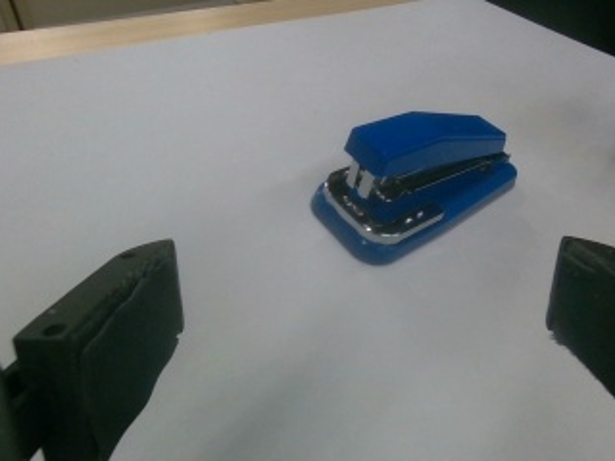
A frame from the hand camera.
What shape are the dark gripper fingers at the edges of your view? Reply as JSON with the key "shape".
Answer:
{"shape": "blocky"}
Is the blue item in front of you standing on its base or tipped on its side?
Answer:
It is standing on its base.
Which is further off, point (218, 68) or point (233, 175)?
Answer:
point (218, 68)
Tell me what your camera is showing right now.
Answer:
A blue stapler sits on a white tabletop, with two dark gripper fingers at the left and right edges of the view.
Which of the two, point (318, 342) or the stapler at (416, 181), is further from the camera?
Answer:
the stapler at (416, 181)
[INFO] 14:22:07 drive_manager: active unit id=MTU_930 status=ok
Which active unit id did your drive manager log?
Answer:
The logged active unit id is MTU_930.
